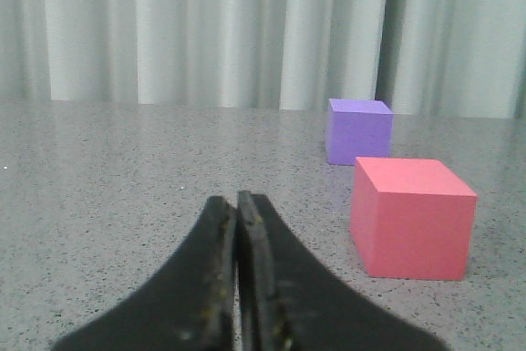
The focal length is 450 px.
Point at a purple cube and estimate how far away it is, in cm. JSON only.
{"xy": [358, 131], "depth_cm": 47.0}
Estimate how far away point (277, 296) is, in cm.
7.1
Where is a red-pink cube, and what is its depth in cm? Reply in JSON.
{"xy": [413, 207], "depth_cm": 27.6}
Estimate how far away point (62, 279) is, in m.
0.282
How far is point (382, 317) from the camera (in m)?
0.065
